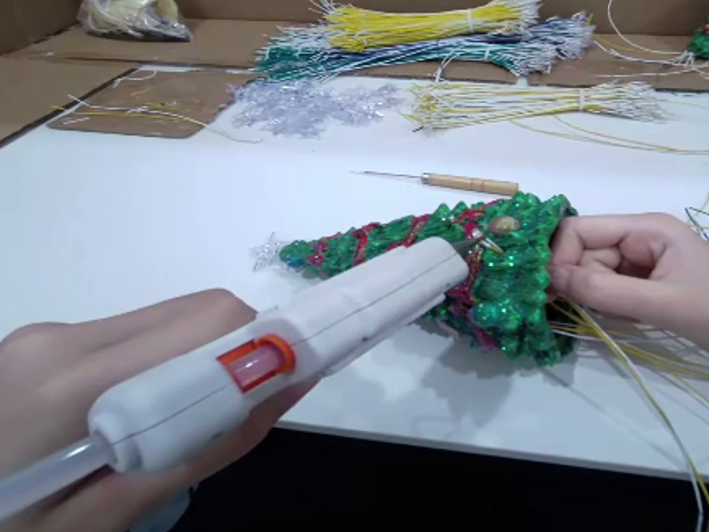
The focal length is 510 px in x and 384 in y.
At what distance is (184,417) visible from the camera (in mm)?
116

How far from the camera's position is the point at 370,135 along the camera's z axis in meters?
0.421

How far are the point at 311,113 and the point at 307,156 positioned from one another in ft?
0.254

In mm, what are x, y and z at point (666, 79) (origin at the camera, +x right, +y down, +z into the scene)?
(307, -237, 423)

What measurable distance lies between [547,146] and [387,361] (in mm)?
249

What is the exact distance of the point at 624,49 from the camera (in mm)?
459

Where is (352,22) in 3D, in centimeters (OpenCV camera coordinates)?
(-0.9, -34.4, 49.4)

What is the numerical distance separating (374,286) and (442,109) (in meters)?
0.341

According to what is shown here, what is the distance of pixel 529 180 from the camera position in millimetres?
349

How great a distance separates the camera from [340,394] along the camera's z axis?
0.277 meters

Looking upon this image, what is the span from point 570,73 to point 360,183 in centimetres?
28.5

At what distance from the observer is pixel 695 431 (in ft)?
0.765

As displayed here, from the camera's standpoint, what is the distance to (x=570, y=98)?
1.344 ft

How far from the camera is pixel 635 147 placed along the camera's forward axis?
0.367 metres

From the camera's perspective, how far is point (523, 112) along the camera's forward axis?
418 mm

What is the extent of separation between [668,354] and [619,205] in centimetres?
13.0

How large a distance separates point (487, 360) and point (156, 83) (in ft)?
1.563

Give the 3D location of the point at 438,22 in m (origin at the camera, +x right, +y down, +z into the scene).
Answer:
(0.085, -0.343, 0.480)
